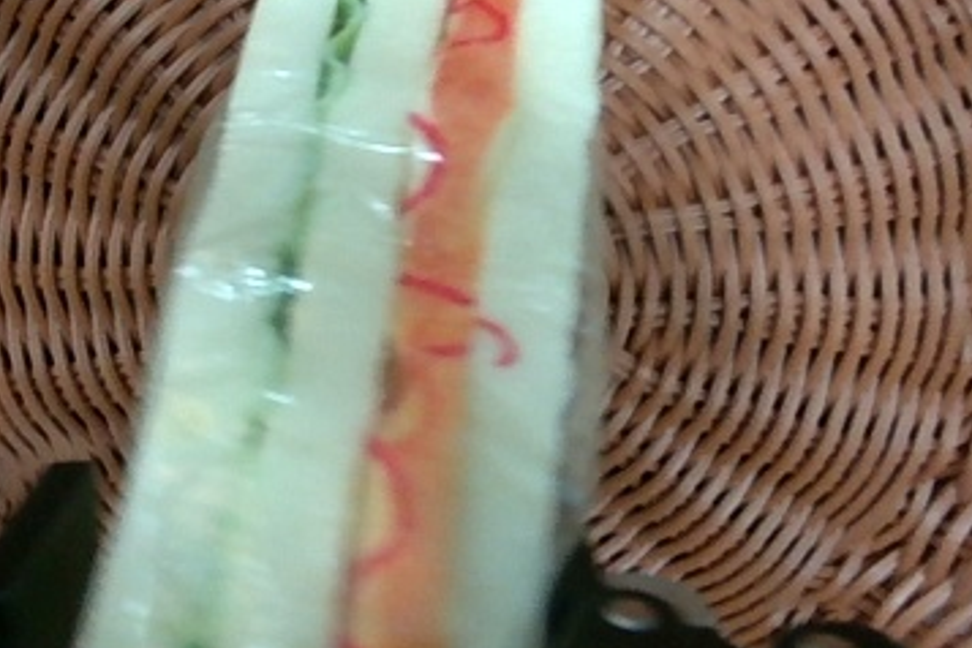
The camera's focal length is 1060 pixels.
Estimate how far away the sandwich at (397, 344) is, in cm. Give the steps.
Real size ≈ 5.8 cm
Opposite edges: (169, 286), (602, 396)
Apparent size = √((602 − 169)² + (396 − 286)²) = 447 px
Depth = focal length × real size ÷ apparent size = 1060 × 5.8 ÷ 447 = 13.8 cm
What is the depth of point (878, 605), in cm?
20.9
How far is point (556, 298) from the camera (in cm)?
13.2
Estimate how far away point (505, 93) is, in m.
0.143
